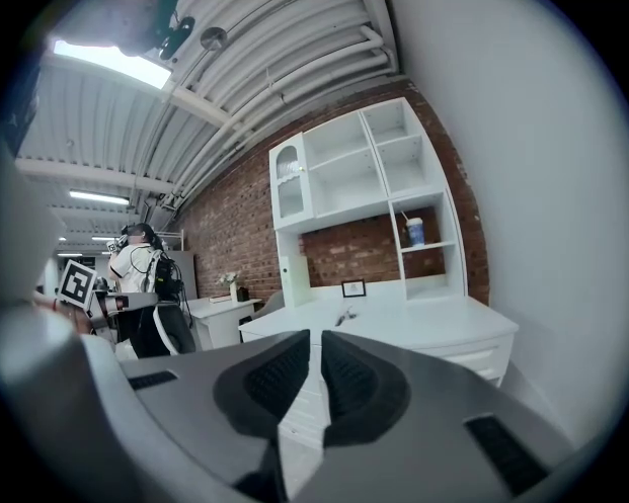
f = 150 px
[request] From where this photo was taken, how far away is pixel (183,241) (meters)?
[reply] 2.487 meters.
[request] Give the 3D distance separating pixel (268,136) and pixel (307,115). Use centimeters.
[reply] 51.8 centimeters.
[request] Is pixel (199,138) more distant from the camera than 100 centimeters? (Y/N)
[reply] Y.
